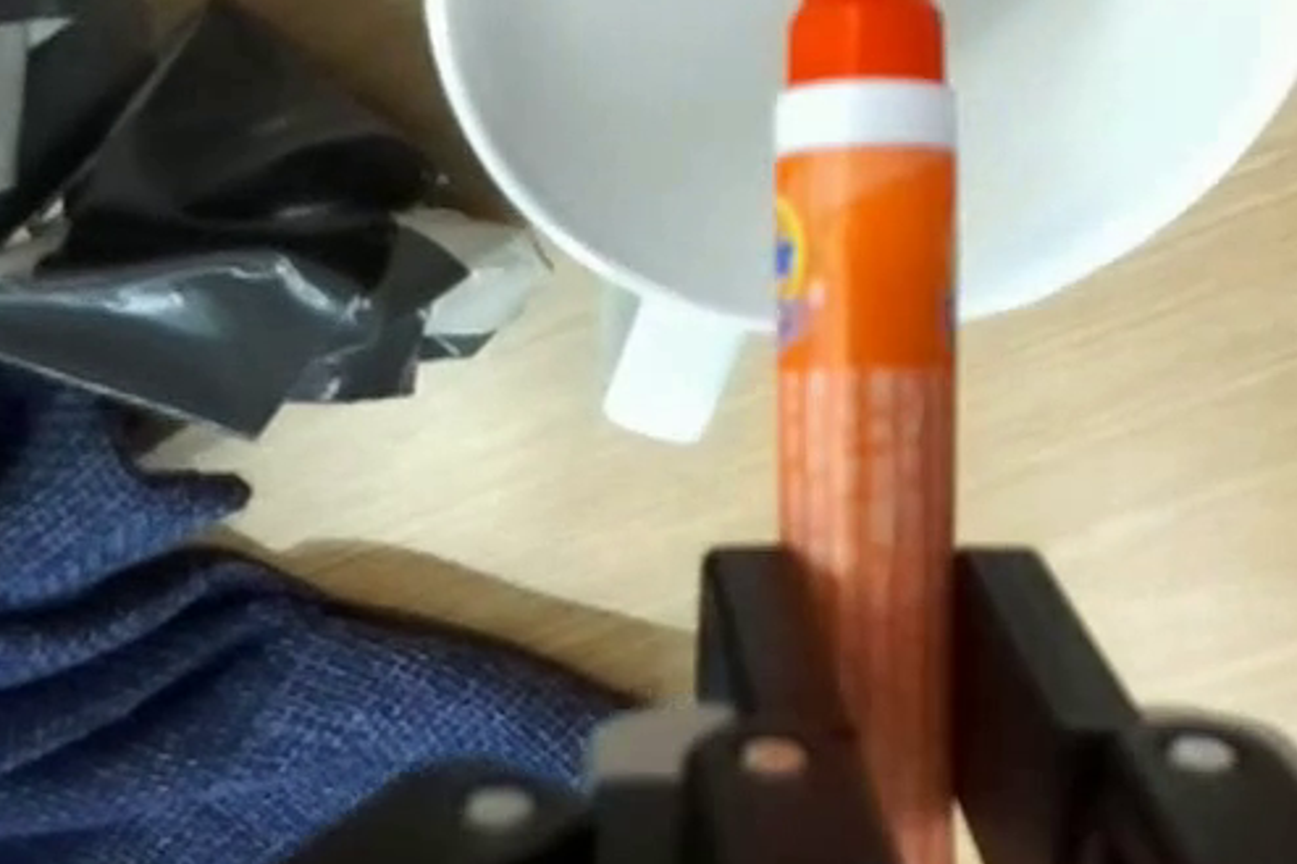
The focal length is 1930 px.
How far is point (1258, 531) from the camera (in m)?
0.384
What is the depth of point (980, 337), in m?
0.350
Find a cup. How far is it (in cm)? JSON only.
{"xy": [1188, 38], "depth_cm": 21.9}
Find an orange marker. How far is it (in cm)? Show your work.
Position in the image: (867, 277)
Edges: (778, 338), (954, 338)
Size in pixels = 954 − 778 = 176 px
Real size ≈ 1.5 cm
Depth = focal length × real size ÷ size in pixels = 1930 × 1.5 ÷ 176 = 16.4 cm
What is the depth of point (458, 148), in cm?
32.0
